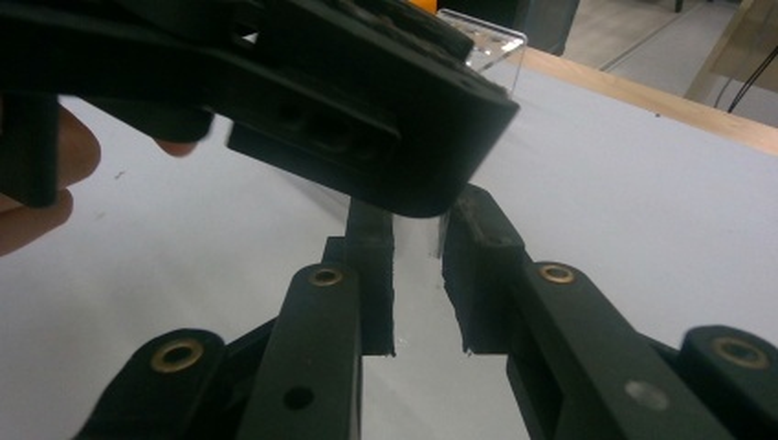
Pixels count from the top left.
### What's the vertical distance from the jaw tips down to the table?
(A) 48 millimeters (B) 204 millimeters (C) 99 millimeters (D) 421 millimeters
(C) 99 millimeters

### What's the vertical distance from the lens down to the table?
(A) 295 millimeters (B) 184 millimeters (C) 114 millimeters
(B) 184 millimeters

